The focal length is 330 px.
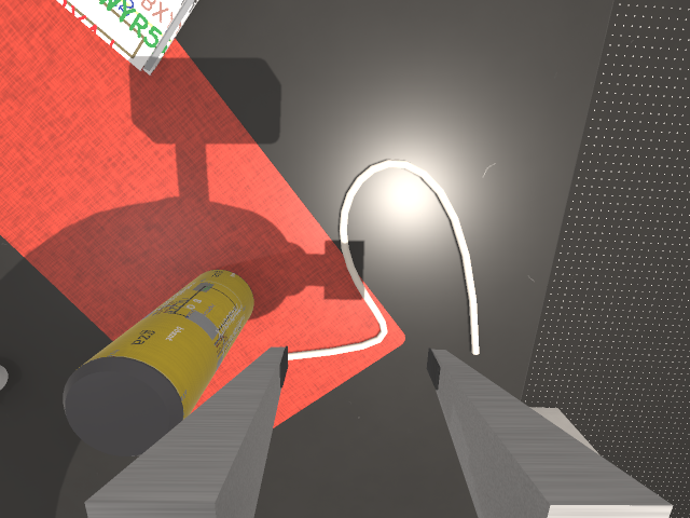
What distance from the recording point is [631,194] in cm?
101.9

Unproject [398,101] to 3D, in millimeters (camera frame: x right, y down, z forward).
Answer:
(38, -112, 235)

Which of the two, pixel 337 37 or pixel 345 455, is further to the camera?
pixel 345 455

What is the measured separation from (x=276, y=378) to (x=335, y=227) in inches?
5.97

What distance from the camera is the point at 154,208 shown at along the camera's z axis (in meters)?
0.253

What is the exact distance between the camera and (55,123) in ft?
0.774

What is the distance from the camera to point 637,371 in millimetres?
1191

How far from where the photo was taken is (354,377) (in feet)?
0.972

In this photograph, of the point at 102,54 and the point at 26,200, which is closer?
the point at 102,54

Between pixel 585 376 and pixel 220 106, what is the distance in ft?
4.805

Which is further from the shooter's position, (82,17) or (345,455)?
(345,455)

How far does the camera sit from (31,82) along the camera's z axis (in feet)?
0.750

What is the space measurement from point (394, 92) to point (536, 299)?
20.3 cm

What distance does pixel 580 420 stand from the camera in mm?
1247

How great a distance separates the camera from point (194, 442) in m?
0.081

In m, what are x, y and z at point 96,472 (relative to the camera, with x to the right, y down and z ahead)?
(-0.245, 0.210, 0.323)

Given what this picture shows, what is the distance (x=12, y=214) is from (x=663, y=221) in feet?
4.915
